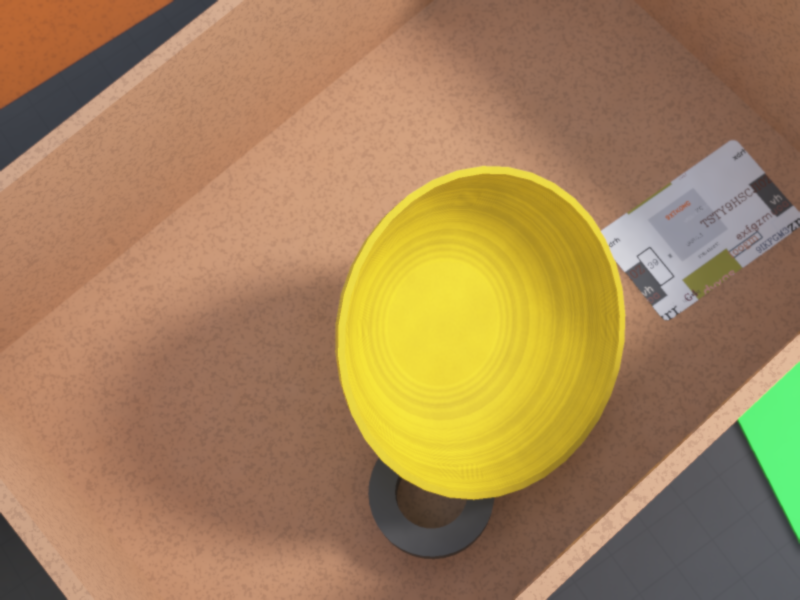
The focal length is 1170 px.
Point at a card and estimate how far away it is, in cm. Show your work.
Pixel: (700, 229)
Edges: (630, 279), (769, 179)
Size in the image = √((769 - 630)² + (279 - 179)²) = 171 px
Physical size ≈ 8.6 cm
Distance = focal length · physical size / size in the image = 1170 · 8.6 / 171 = 58.8 cm
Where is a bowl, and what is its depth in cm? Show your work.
Pixel: (480, 332)
Edges: (480, 167), (480, 498)
Size in the image = 498 - 167 = 331 px
Physical size ≈ 13.8 cm
Distance = focal length · physical size / size in the image = 1170 · 13.8 / 331 = 48.8 cm
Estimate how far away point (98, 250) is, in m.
0.55
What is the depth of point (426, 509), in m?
0.53
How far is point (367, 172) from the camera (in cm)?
57.9
